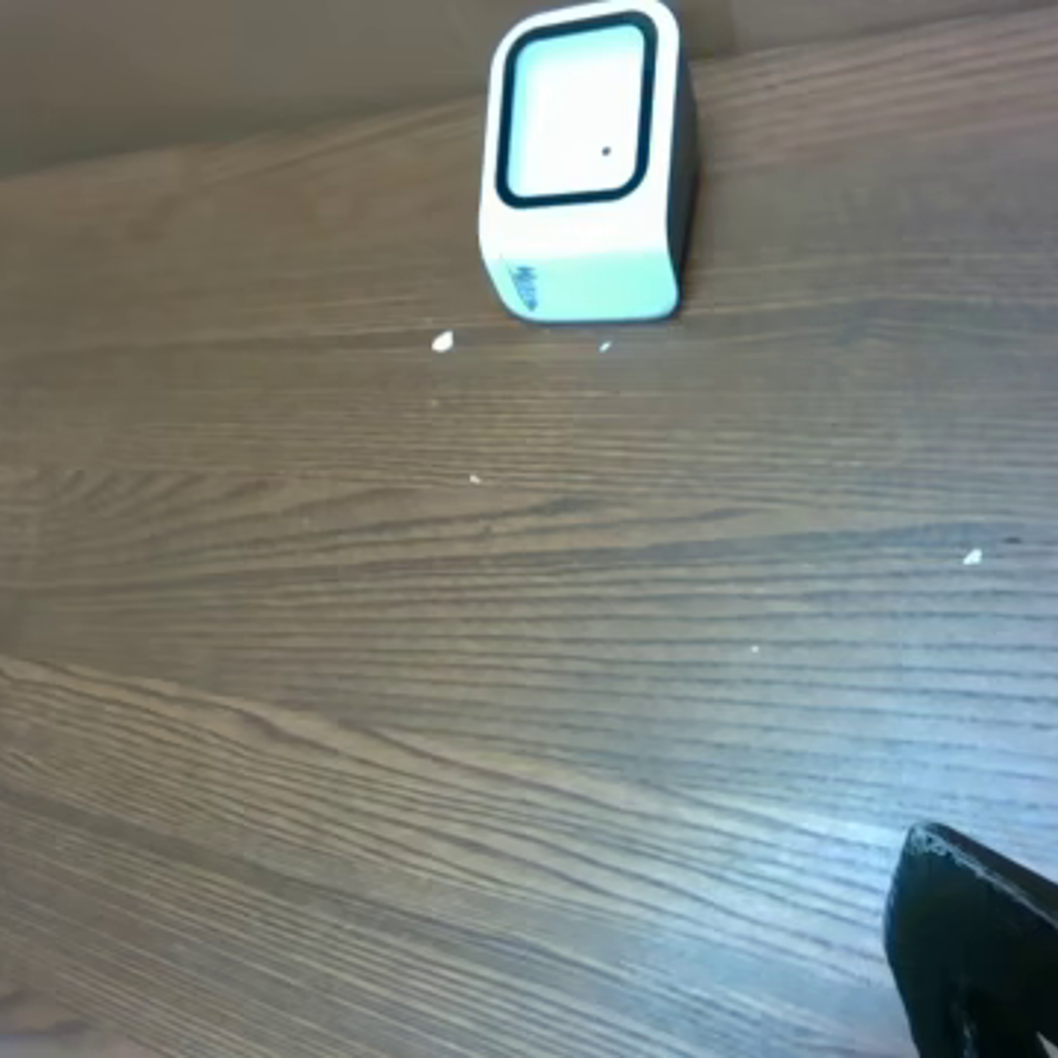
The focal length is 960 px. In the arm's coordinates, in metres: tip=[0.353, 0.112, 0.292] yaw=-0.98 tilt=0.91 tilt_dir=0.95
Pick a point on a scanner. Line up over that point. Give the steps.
Scanner: at (586, 160)
Going straight down, the gripper lands at: (763, 917)
Gap right in the picture: about -0.030 m
Gap up in the picture: about 0.311 m
Picture right, in the arm's axes = (cos(yaw), sin(yaw)) = (cos(-0.98), sin(-0.98)) = (0.557, -0.830)
Picture up, in the arm's axes = (-sin(yaw), cos(yaw)) = (0.830, 0.557)
Move = gap right * picture right + gap up * picture up = -0.030 * (0.557, -0.830) + 0.311 * (0.830, 0.557) = (0.241, 0.198) m
Target = tip + move = (0.353, 0.112) + (0.241, 0.198) = (0.594, 0.310) m
Distance to move = sqrt(0.241^2 + 0.198^2) = 0.312 m
Lined up already (within 0.02 m)? 0.312 >= 0.02, so no
